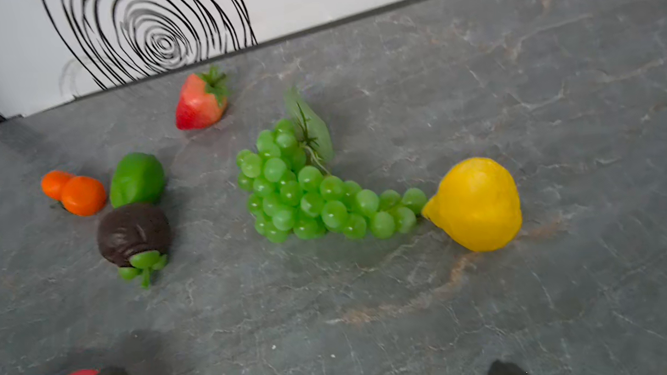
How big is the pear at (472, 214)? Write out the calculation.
Physical size ≈ 5.3 cm
Opposite edges: (452, 239), (508, 171)
Size in the image = √((508 − 452)² + (239 − 171)²) = 88 px
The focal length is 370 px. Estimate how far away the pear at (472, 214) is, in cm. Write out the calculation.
Distance from the camera = focal length × physical size ÷ size in the image = 370 × 5.3 ÷ 88 = 22.3 cm
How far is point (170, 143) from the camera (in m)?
0.46
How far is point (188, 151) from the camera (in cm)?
43.5
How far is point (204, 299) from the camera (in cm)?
32.1
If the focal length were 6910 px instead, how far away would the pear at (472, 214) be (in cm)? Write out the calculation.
Distance from the camera = focal length × physical size ÷ size in the image = 6910 × 5.3 ÷ 88 = 416.2 cm
